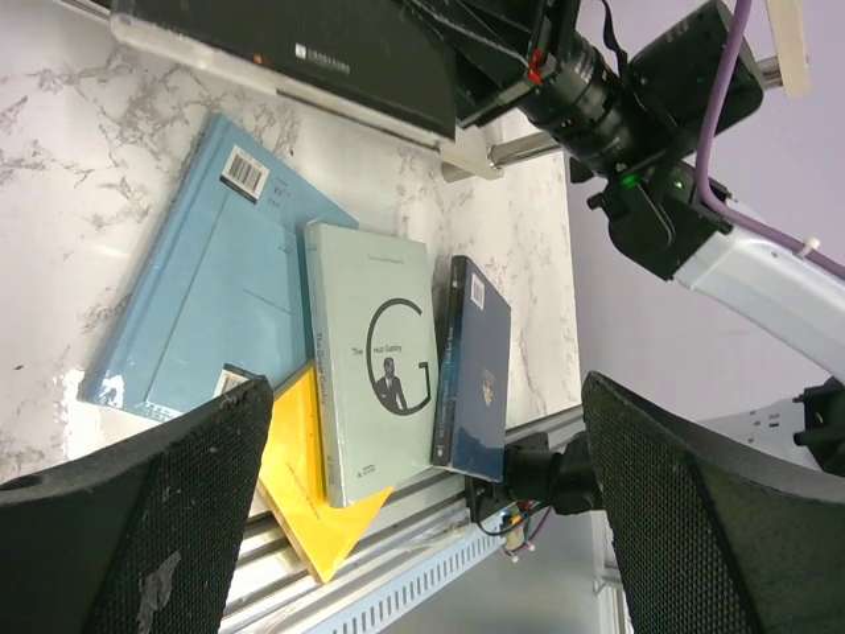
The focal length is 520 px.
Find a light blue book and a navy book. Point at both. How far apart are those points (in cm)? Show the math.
Light blue book: at (215, 316), depth ~ 35.6 cm
Navy book: at (468, 445), depth ~ 51.8 cm
Gap across the image ~ 22.6 cm
Depth gap = 51.8 - 35.6 = 16.2 cm
Total distance = sqrt(gap across the image**2 + depth gap**2) = sqrt(22.6**2 + 16.2**2) = 27.8 cm
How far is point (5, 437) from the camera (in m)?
0.27
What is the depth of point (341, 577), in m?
0.44
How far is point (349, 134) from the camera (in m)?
0.49
